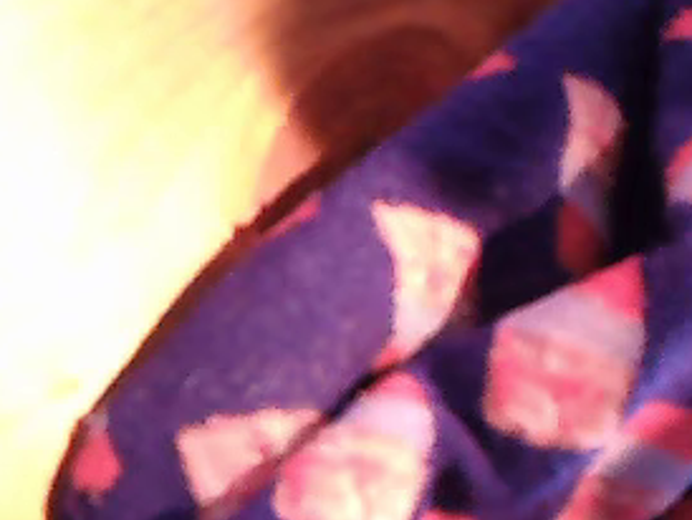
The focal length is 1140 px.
**Question:** Work out whether pixel (465, 18) or pixel (51, 493) is the more distant one.
**Answer:** Pixel (465, 18).

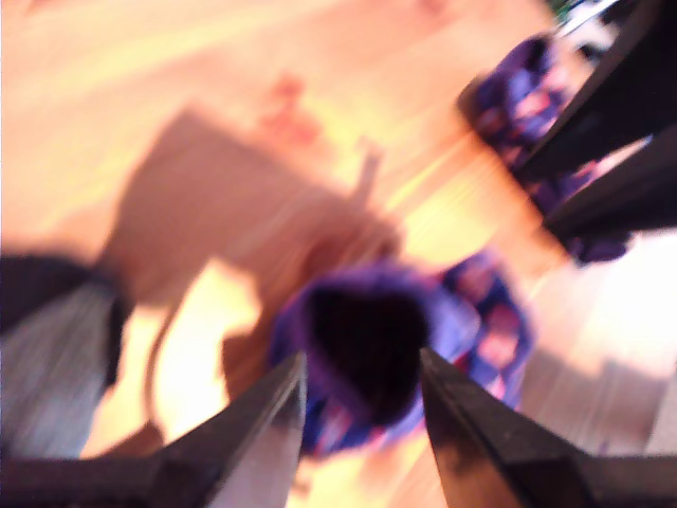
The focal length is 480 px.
**Question:** Work out whether pixel (289, 377) or pixel (518, 269) is the more distant one.
**Answer:** Pixel (518, 269).

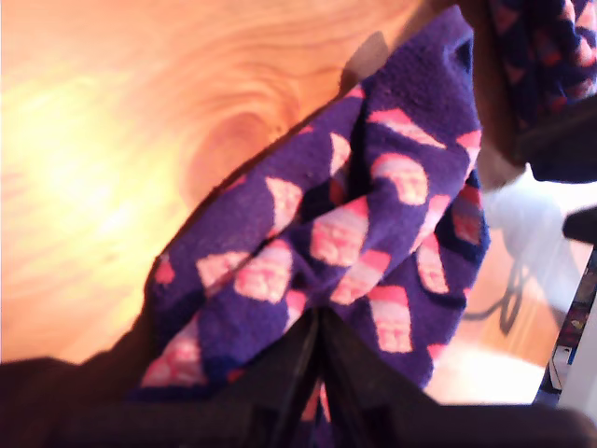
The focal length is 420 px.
**Question:** Work out whether pixel (490, 311) or pixel (434, 127) is the more distant one.
**Answer:** Pixel (490, 311).

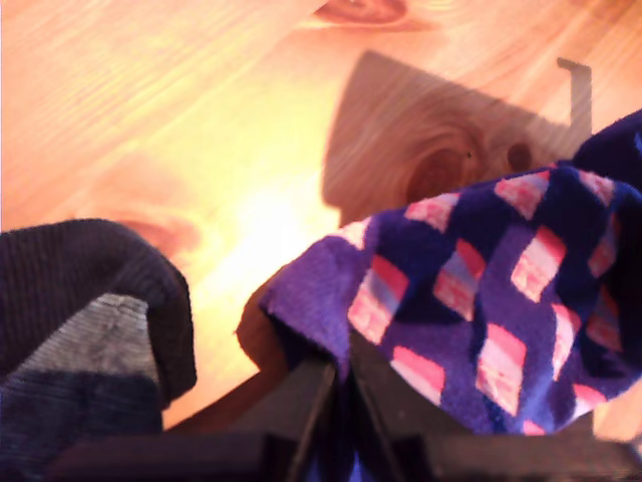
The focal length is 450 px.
**Question:** Work out whether pixel (430, 101) or pixel (57, 323) is the more distant one.
**Answer:** Pixel (430, 101).

